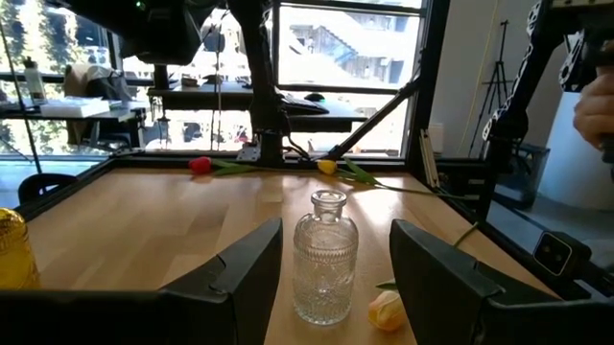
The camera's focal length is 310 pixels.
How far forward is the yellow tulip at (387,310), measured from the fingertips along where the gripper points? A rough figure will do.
Around 15 centimeters

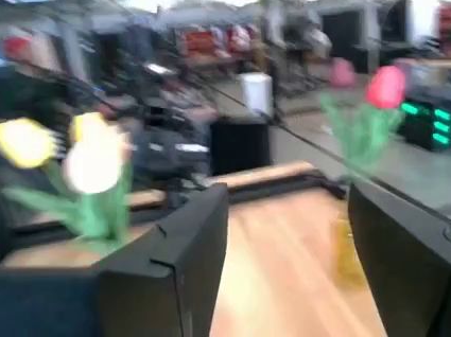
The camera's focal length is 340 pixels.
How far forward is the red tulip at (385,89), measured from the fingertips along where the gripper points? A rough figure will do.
Around 28 centimeters

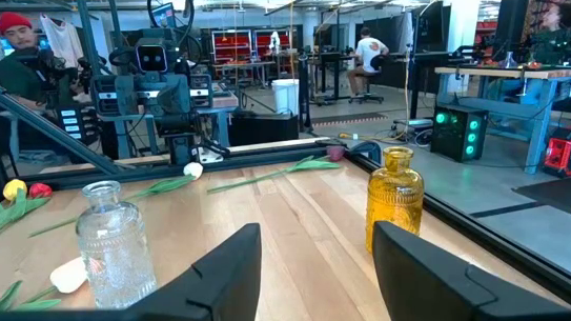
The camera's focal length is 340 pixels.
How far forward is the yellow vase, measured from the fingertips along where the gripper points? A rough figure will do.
Around 25 centimeters

